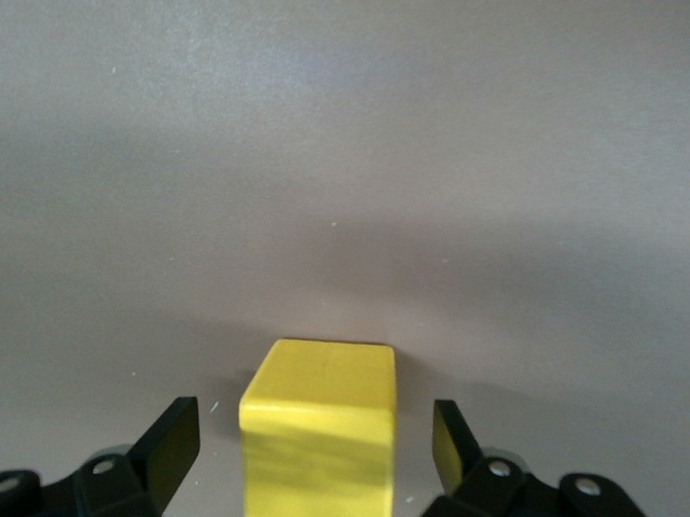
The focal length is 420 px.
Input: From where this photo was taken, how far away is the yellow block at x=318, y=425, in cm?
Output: 13 centimeters
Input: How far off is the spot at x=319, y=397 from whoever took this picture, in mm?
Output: 133 millimeters
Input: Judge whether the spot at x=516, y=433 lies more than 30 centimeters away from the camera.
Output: No
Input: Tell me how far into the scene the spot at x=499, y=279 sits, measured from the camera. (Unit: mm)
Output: 161 millimeters
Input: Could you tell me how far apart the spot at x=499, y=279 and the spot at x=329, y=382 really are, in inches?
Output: 3 inches
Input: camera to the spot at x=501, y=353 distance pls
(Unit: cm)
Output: 17 centimeters
